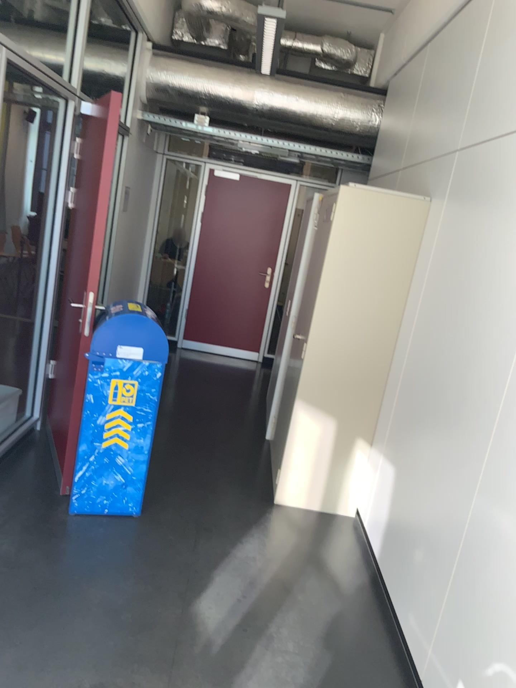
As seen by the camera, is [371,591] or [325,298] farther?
[325,298]

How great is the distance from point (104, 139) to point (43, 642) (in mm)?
2238

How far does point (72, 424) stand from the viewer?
3094mm

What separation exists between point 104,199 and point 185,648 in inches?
80.2

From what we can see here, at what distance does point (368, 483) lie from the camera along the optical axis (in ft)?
10.8

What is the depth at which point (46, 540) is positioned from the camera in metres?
2.70

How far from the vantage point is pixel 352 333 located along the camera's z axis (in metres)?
3.29

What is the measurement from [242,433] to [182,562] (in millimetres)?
1841

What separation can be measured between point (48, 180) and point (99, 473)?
1.80 m

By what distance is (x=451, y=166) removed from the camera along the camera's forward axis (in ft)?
9.39

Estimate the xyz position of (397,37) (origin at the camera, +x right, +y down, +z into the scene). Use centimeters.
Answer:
(108, -238, 451)

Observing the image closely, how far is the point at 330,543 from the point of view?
316 centimetres

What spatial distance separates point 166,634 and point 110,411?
1081 millimetres

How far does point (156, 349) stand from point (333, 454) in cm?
129

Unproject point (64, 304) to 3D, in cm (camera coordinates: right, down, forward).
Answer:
(-112, -22, 333)

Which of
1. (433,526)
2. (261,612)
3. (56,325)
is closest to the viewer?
(433,526)

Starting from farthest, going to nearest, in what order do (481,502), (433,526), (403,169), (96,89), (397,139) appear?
(397,139), (403,169), (96,89), (433,526), (481,502)

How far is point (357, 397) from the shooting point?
3.38 meters

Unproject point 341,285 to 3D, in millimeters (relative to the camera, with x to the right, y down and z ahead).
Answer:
(460, -319, 3223)

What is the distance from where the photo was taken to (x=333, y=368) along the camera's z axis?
10.9 ft

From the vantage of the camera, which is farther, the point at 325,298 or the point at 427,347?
the point at 325,298

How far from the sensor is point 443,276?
2.70 m

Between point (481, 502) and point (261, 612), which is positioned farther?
point (261, 612)
